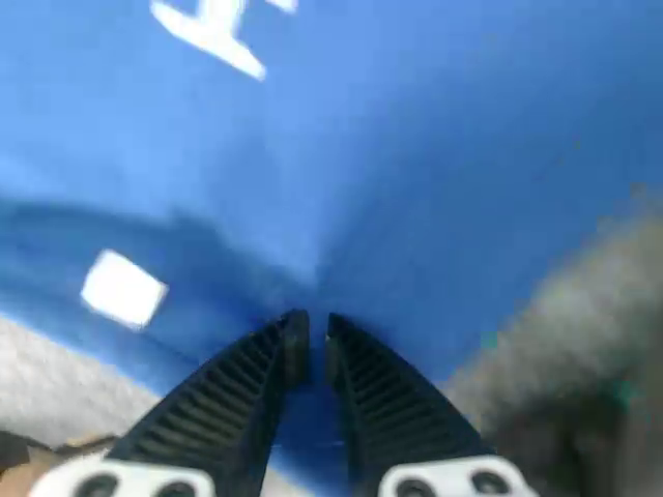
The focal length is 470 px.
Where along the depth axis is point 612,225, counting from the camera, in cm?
11.2 centimeters
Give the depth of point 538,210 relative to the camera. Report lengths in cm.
11.2 centimeters
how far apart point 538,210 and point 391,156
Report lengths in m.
0.037 meters
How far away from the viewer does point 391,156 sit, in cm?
11.2 centimeters
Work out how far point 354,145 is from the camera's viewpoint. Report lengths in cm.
11.3 centimeters
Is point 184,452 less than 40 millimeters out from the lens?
no
